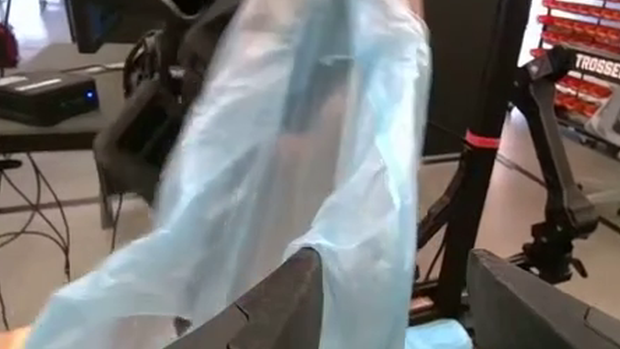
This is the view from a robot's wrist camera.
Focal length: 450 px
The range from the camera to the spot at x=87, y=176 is 270 cm.
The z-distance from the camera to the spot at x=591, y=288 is 193 cm.
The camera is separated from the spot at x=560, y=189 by 72 cm.
